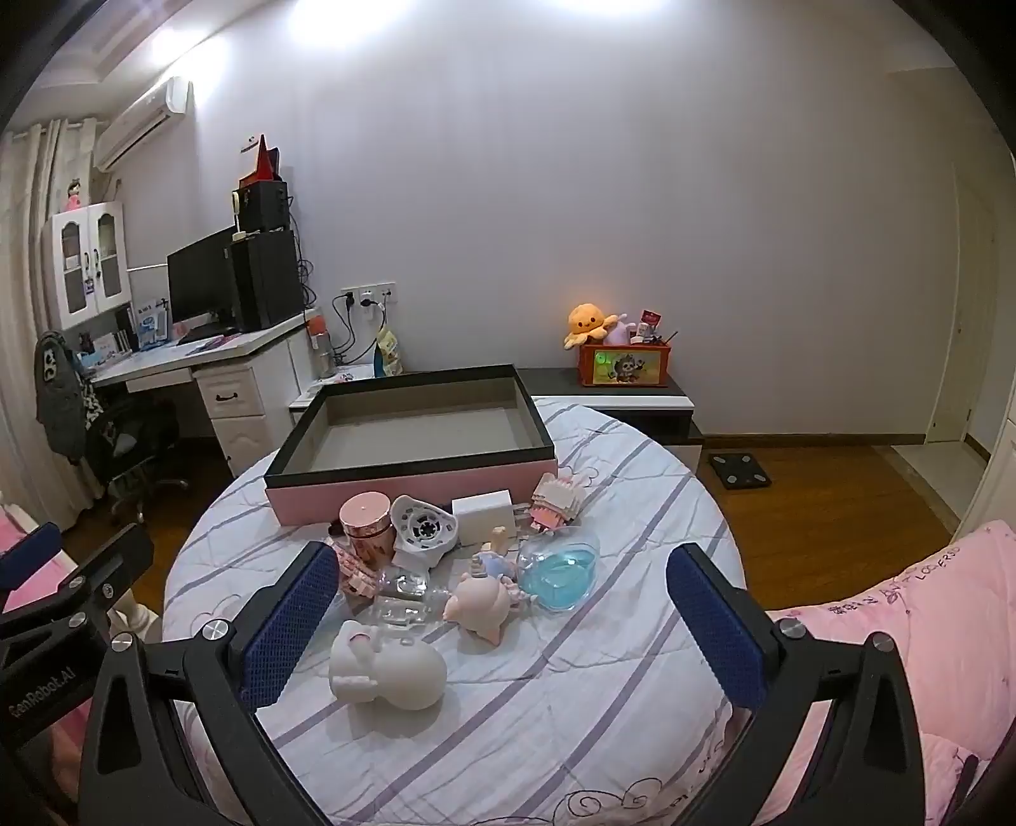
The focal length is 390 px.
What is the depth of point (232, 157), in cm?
115.6
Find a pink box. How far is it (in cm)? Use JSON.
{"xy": [439, 437], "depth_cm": 48.7}
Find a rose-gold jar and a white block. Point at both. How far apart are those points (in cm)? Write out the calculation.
Rose-gold jar: pixel (365, 517), depth ≈ 29.1 cm
White block: pixel (484, 511), depth ≈ 31.7 cm
Difference in the image plane ≈ 9.3 cm
Depth difference = 31.7 − 29.1 = 2.6 cm
Distance = √(difference in the image plane² + depth difference²) = √(9.3² + 2.6²) = 9.7 cm
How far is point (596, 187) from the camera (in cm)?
123.8
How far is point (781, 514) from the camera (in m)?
1.258
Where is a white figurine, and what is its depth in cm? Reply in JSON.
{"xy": [368, 666], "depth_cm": 18.4}
